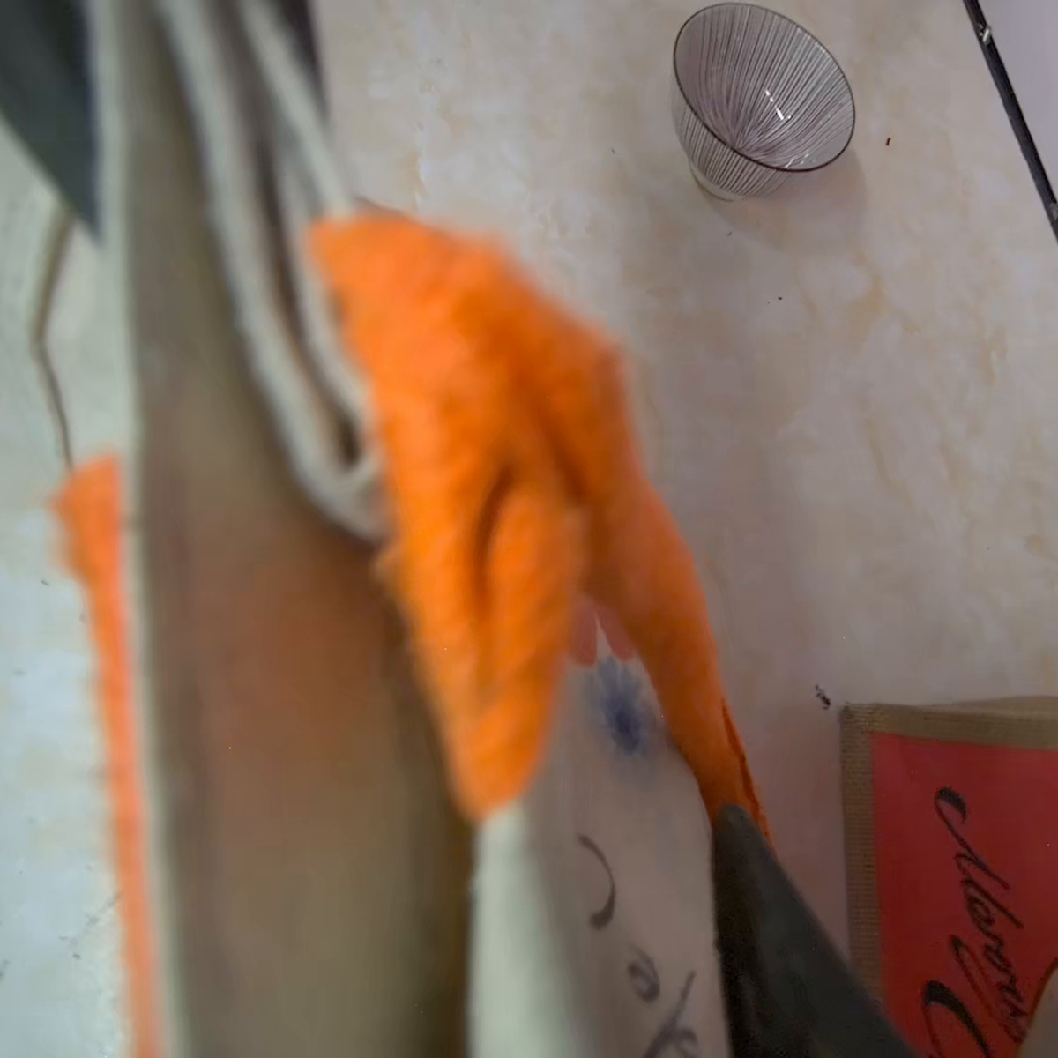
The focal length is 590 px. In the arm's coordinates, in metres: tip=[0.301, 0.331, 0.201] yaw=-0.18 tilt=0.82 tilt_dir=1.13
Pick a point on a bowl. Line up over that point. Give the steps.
Bowl: pixel (764, 104)
Spot straight below the gripper: (490, 766)
Gap right in the image ≈ 0.148 m
Gap up in the image ≈ 0.371 m
Image right, in the arm's axes = (cos(yaw), sin(yaw)) = (cos(-0.18), sin(-0.18)) = (0.984, -0.179)
Image up, in the arm's axes = (-sin(yaw), cos(yaw)) = (0.179, 0.984)
Move = gap right × image right + gap up × image up = 0.148 × (0.984, -0.179) + 0.371 × (0.179, 0.984) = (0.212, 0.339) m
Target = tip + move = (0.301, 0.331) + (0.212, 0.339) = (0.513, 0.670) m
Distance to move = √(0.212² + 0.339²) = 0.400 m
Lined up already (within 0.02 m)? 0.400 ≥ 0.02, so no
